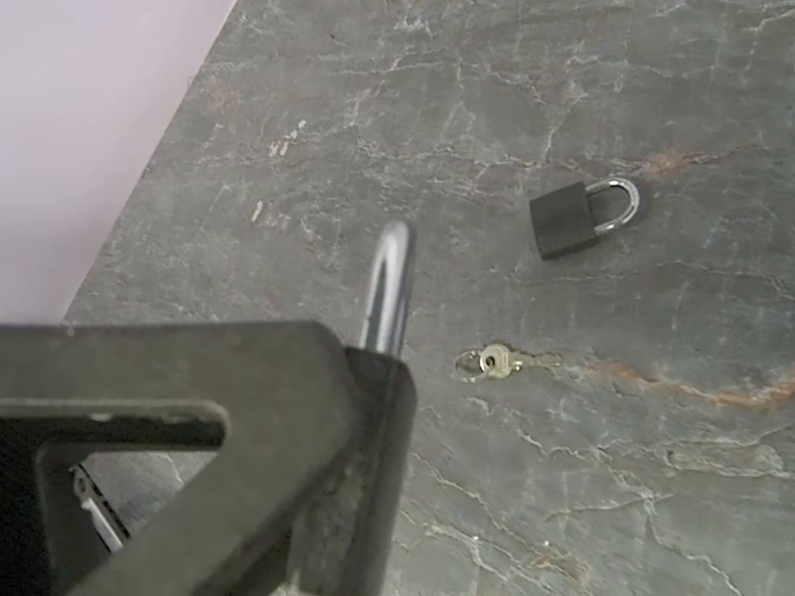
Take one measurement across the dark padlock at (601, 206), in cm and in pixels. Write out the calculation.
Real size ≈ 5.3 cm
Edges: (534, 232), (639, 192)
Size in the image = √((639 − 534)² + (232 − 192)²) = 112 px
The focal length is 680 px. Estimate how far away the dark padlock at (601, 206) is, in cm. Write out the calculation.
Depth = focal length × real size / size in the image = 680 × 5.3 / 112 = 32.2 cm
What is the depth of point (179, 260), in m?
0.54
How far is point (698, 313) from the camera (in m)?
0.30
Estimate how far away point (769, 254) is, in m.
0.29
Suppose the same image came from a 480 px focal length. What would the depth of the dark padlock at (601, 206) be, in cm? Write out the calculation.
Depth = focal length × real size / size in the image = 480 × 5.3 / 112 = 22.7 cm
